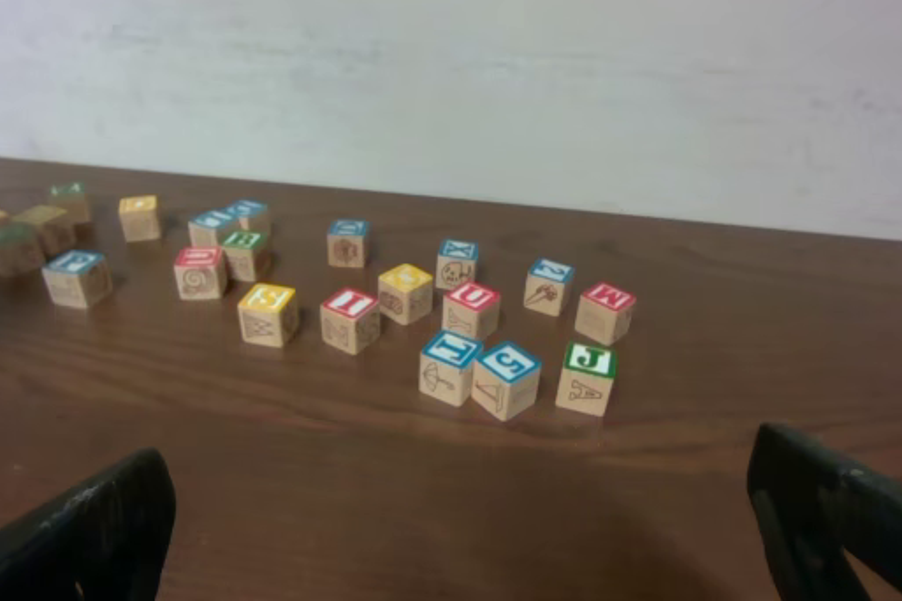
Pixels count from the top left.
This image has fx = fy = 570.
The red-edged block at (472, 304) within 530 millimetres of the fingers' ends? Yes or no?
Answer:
yes
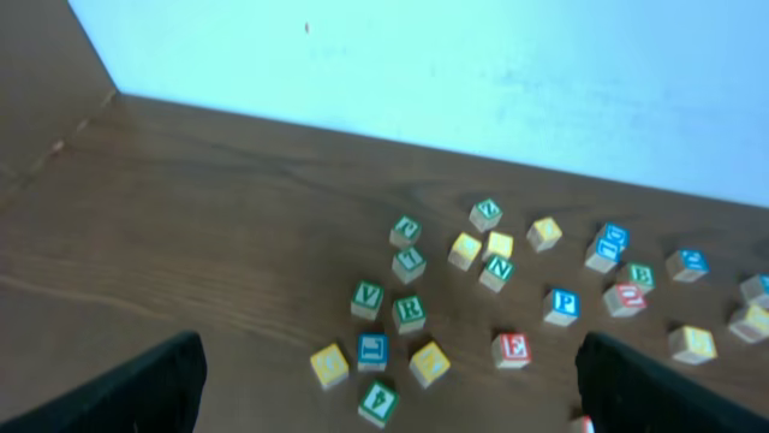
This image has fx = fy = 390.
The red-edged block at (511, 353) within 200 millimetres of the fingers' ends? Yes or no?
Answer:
no
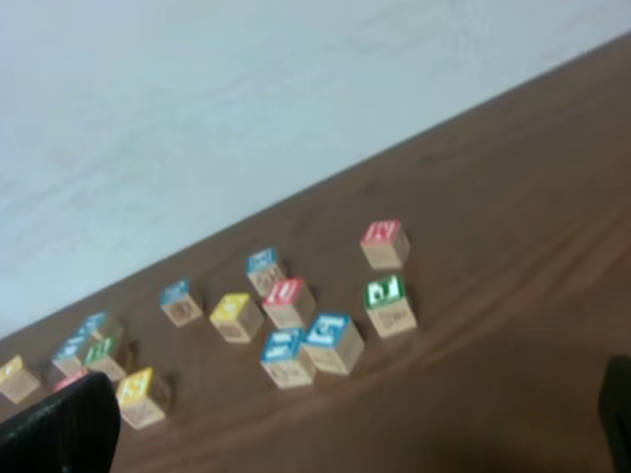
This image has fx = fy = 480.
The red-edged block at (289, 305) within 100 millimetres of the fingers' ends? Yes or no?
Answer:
no
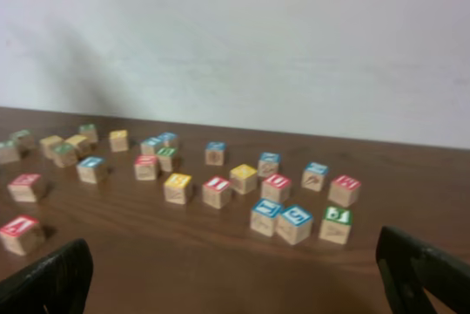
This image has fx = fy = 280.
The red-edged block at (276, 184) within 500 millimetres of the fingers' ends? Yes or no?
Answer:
yes
